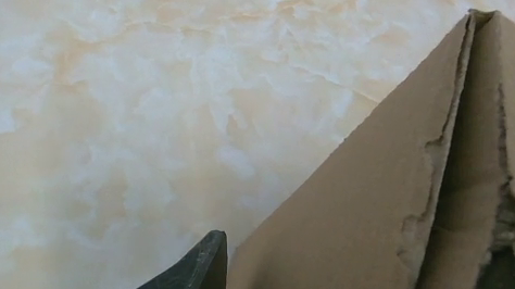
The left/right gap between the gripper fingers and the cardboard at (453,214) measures 3.5 centimeters to the right.
